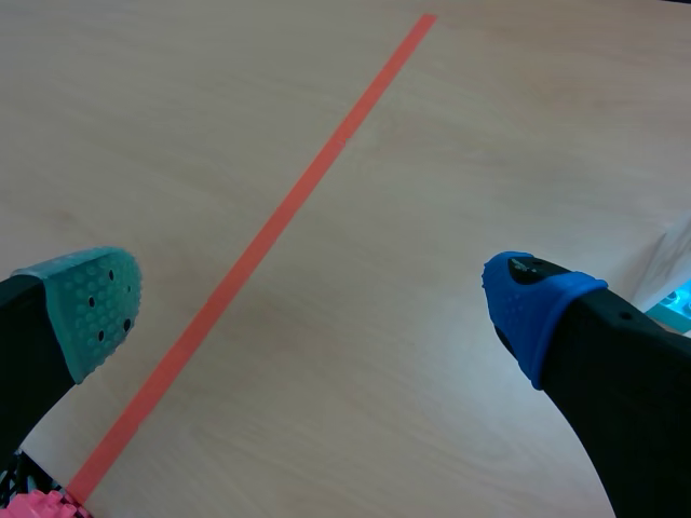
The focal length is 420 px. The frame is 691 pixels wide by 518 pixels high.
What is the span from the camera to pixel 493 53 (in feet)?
1.539

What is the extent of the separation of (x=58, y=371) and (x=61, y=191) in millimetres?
470

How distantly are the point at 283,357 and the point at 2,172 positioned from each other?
440mm

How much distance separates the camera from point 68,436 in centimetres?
32.7

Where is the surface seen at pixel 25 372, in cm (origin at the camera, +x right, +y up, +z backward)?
(-6.4, -2.3, -8.1)

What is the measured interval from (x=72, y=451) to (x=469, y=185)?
394mm

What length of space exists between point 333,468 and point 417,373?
89 millimetres

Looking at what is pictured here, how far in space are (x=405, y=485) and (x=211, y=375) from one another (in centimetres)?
16.9

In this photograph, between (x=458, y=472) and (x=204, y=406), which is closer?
(x=458, y=472)

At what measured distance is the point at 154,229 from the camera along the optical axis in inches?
16.43

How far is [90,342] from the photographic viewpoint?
0.096 meters

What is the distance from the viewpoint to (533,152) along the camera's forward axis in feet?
1.298

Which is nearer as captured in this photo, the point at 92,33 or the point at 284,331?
the point at 284,331

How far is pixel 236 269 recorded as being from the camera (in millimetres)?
380

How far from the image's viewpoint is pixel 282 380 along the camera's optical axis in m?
0.326

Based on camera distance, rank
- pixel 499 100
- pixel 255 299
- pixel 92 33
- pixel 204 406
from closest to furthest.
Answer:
pixel 204 406, pixel 255 299, pixel 499 100, pixel 92 33

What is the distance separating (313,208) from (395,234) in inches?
3.28

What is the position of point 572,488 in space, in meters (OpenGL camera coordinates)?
(0.140, -0.147, -0.265)

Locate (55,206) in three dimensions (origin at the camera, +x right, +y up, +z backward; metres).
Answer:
(-0.324, 0.055, -0.456)

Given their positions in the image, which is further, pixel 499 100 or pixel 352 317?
pixel 499 100

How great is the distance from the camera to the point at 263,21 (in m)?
0.568

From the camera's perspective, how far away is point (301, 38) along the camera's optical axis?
1.753ft

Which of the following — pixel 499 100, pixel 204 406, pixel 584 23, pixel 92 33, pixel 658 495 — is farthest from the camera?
pixel 92 33
